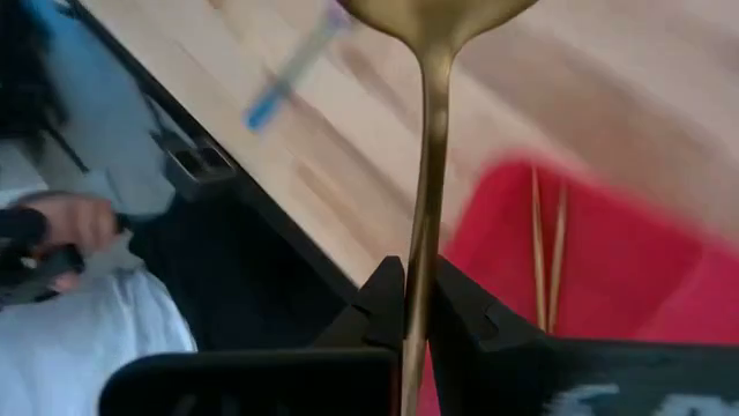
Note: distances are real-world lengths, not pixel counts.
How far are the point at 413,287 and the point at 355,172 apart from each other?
0.22 m

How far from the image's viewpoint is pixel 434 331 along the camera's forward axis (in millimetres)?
81

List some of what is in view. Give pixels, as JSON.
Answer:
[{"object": "bowl", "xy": [439, 12]}, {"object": "gold spoon", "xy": [430, 138]}]

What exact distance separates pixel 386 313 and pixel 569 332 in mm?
221

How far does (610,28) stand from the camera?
7.87 inches

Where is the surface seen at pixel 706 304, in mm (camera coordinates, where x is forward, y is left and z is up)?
(204, -181, -52)

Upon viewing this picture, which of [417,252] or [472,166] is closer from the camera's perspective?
[417,252]

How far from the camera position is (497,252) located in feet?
0.84

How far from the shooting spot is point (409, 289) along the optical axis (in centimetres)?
8.7

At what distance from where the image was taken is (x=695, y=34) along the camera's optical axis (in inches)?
7.24

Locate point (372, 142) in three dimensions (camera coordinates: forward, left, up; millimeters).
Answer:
(285, 3, 50)

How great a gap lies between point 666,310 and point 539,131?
126mm

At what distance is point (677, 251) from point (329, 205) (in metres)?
0.23

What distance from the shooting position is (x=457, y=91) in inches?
9.70

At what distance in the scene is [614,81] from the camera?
0.668ft

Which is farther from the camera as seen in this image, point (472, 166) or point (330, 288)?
point (330, 288)

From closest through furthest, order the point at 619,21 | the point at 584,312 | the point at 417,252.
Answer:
1. the point at 417,252
2. the point at 619,21
3. the point at 584,312

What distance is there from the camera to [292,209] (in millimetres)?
339
